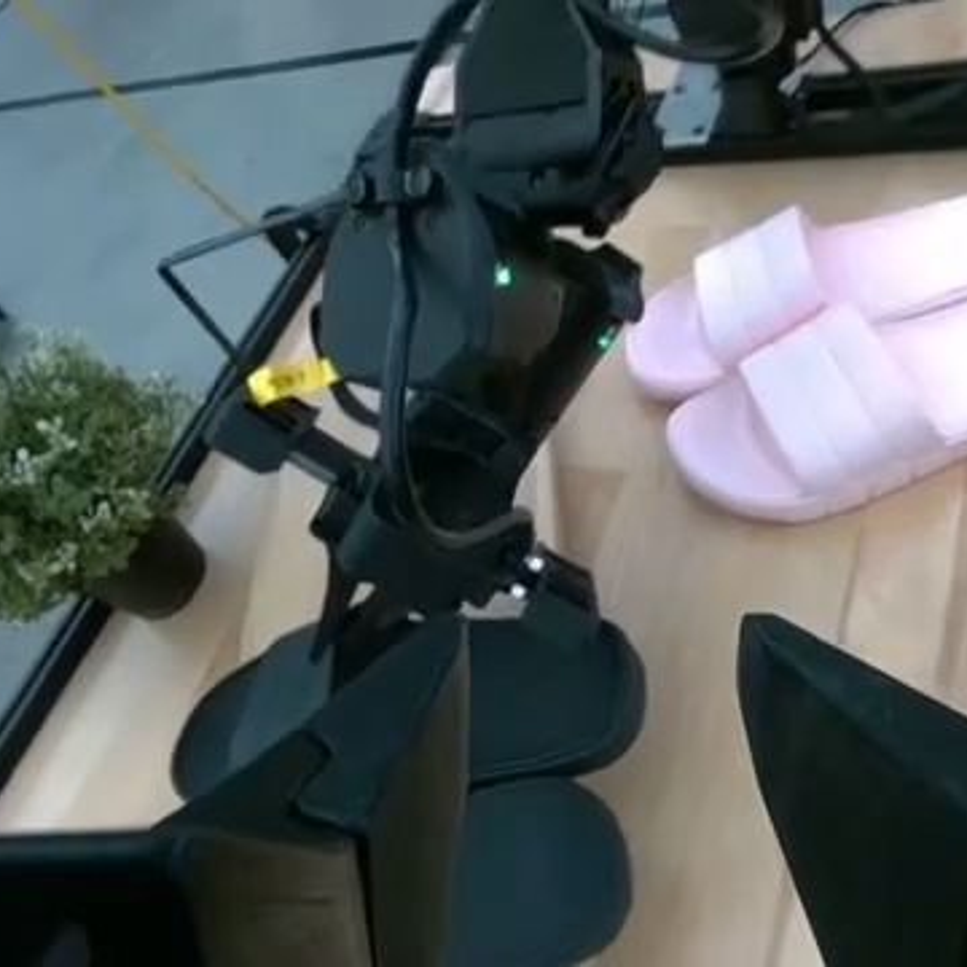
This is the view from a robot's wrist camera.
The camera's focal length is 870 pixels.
Q: If someone accidentally deleted half the image and the pink slide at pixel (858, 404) survived, which half went, right or left?
A: left
Q: Sweeping your eyes across the image from right to left, which do you reach first, the pink slide or the plant?
A: the pink slide
